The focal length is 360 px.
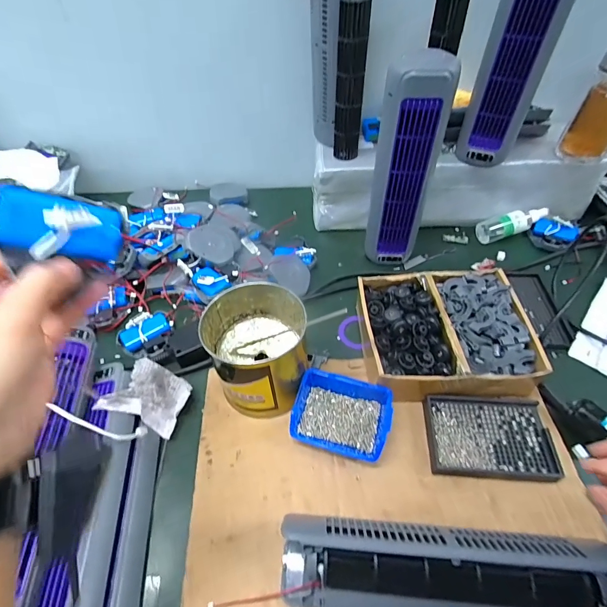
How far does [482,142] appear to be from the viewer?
570mm

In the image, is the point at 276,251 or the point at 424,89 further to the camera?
the point at 276,251

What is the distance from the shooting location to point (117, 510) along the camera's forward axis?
1.214 feet

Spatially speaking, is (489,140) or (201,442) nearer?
(201,442)

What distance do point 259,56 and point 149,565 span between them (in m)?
0.978

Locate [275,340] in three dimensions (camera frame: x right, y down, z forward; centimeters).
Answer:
(-3.8, 4.9, 47.8)

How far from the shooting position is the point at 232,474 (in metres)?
0.416

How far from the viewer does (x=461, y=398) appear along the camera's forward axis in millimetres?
458

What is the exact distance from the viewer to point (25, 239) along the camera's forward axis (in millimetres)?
232

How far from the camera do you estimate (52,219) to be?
0.661ft

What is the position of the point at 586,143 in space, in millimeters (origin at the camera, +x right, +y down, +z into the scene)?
(465, -263, 592)

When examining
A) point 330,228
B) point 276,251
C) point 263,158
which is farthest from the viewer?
point 263,158

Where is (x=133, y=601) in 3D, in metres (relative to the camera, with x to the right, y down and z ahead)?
(-0.161, 0.283, 0.341)

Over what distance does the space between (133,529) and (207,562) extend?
0.083 metres

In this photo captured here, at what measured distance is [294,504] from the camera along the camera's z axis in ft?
1.295

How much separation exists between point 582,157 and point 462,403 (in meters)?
0.482

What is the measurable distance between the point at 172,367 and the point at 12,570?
0.302 m

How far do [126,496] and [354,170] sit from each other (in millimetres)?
563

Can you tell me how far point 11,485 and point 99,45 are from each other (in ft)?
4.979

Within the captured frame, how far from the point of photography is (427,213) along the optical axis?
2.201 feet

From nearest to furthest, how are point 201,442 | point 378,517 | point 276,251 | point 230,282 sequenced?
1. point 378,517
2. point 201,442
3. point 230,282
4. point 276,251

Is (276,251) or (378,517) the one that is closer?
(378,517)

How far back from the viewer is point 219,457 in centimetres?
42.7
